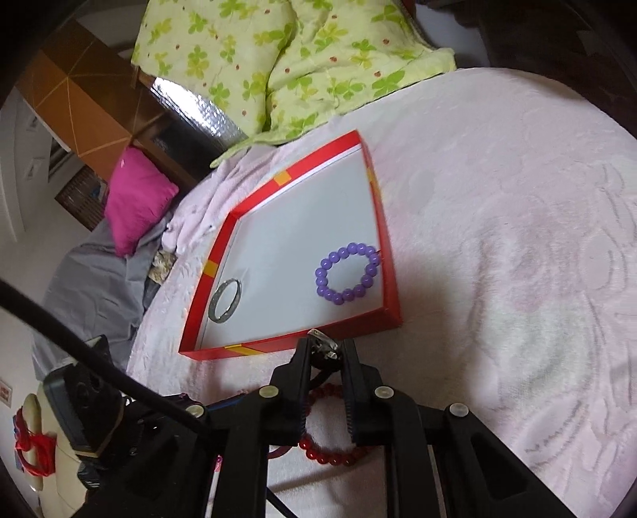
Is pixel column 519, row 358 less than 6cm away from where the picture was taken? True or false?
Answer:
false
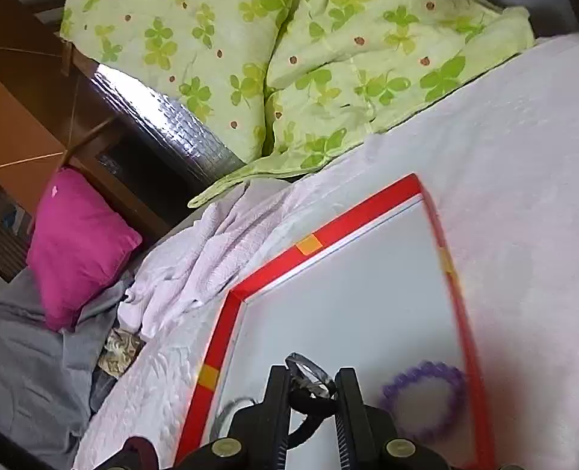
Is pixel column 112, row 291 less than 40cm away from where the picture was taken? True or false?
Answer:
false
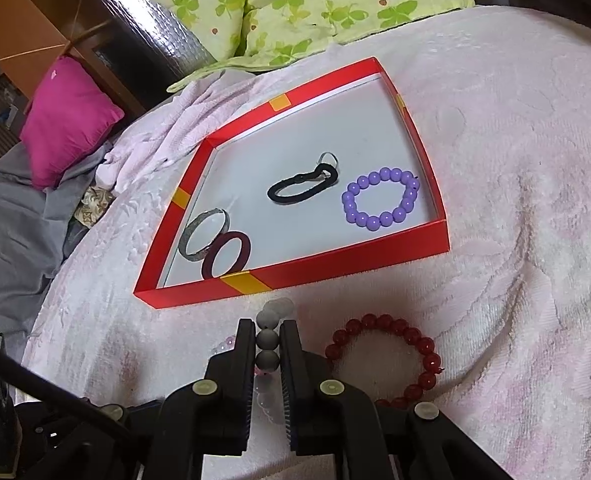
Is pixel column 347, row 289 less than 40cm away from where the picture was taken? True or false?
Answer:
true
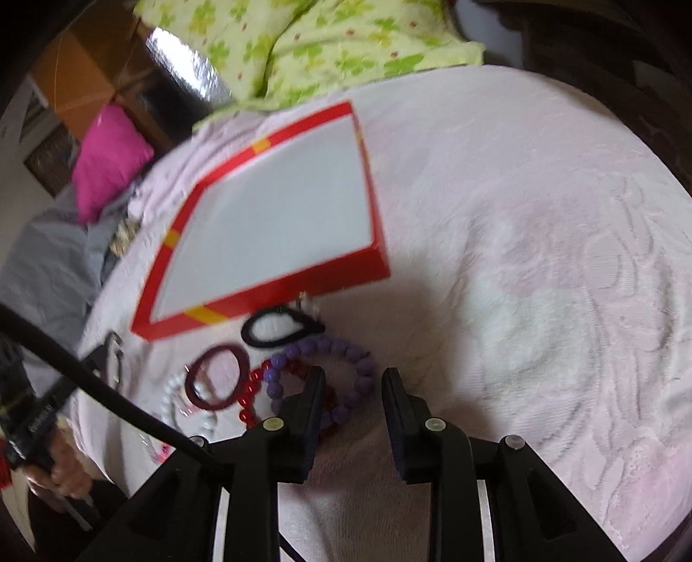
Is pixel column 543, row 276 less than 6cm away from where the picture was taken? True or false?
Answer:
false
